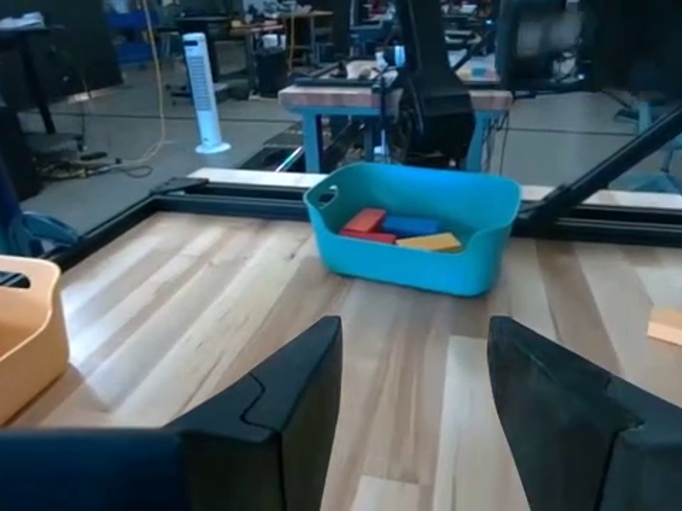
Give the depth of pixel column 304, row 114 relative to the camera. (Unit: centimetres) Somewhere near 161.7cm.
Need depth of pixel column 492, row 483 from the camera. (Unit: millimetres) The depth is 258mm.
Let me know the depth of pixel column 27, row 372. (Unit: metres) Close to 0.328m.
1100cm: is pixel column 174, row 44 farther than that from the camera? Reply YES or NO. NO
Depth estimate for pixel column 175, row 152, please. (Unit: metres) About 3.948m.
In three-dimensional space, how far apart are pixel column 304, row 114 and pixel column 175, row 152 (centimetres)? The distance is about 266.6cm.
